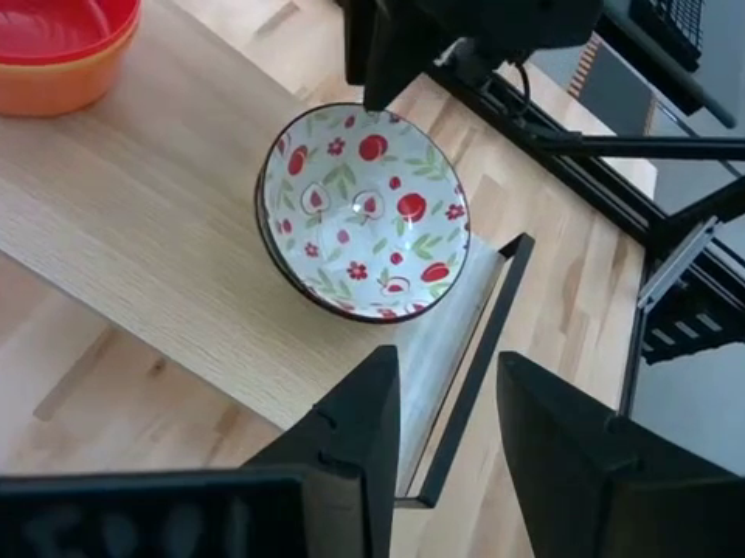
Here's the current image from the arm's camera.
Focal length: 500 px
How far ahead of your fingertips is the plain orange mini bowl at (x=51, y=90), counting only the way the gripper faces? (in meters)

Still 0.165 m.

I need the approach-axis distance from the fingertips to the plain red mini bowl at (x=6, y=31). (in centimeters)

I'd say 20.3 cm.

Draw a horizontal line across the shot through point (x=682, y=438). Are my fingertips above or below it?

The fingertips appear above point (x=682, y=438) in the shot.

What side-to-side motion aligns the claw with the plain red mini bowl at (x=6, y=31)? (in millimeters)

Roughly 230 mm to the left for the plain red mini bowl at (x=6, y=31).

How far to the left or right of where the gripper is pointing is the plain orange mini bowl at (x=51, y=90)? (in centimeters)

Roughly 18.7 cm to the left.

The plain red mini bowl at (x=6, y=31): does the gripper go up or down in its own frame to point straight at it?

In the gripper's frame, the vertical direction toward the plain red mini bowl at (x=6, y=31) is up.

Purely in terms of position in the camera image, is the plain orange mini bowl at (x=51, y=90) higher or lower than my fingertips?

The plain orange mini bowl at (x=51, y=90) is higher in the camera image.

